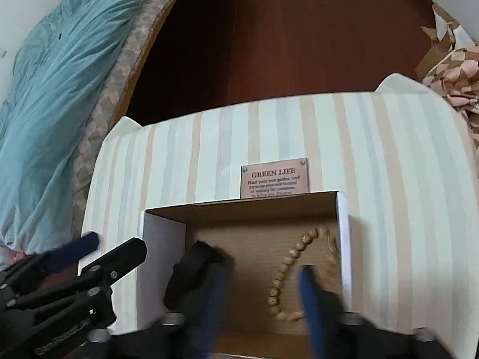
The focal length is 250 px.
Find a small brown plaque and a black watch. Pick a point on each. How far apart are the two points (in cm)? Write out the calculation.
Small brown plaque: at (275, 178), depth ≈ 26.2 cm
Black watch: at (192, 271), depth ≈ 21.3 cm
Difference across the image ≈ 11.7 cm
Depth difference = 26.2 - 21.3 = 4.9 cm
Straight-line distance = √(difference across the image² + depth difference²) = √(11.7² + 4.9²) = 12.7 cm
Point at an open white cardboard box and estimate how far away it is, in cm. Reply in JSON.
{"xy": [162, 249], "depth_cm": 23.7}
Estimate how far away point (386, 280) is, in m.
0.203
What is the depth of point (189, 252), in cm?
21.8
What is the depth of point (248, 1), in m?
1.076
